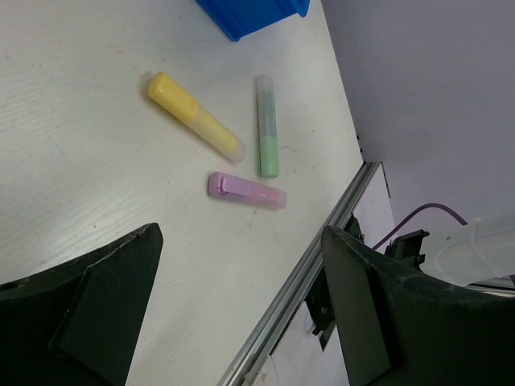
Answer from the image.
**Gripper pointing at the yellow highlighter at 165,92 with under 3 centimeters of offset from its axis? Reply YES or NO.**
NO

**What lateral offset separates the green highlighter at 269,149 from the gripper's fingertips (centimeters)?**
right: 2.4 centimeters

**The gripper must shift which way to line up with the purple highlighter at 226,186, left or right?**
left

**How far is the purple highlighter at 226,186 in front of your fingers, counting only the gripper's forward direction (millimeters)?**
about 115 millimeters

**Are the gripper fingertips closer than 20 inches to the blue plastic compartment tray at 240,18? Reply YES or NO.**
YES

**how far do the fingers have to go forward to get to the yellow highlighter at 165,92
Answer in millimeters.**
about 140 millimeters

